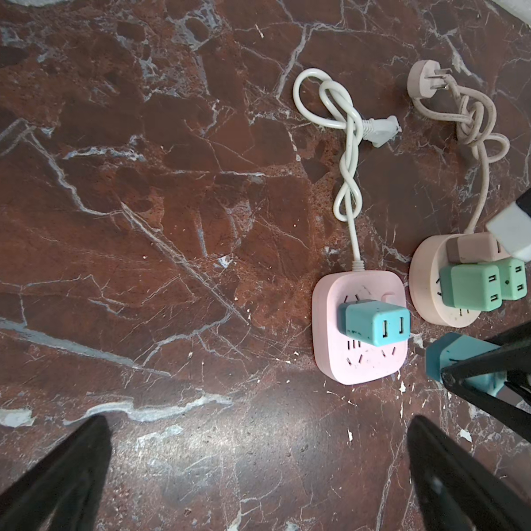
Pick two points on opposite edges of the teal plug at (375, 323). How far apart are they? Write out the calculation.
Actual size ~ 5.2 cm
Edges: (344, 323), (409, 323)
Size in the image = 409 - 344 = 65 px
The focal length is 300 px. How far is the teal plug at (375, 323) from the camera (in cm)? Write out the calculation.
Distance from the camera = focal length * actual size / size in the image = 300 * 5.2 / 65 = 24.0 cm
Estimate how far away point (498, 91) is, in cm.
42.1
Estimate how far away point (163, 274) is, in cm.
24.3
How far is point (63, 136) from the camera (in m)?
0.217
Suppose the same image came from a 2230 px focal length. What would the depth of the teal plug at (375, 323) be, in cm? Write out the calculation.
Distance from the camera = focal length * actual size / size in the image = 2230 * 5.2 / 65 = 178.4 cm
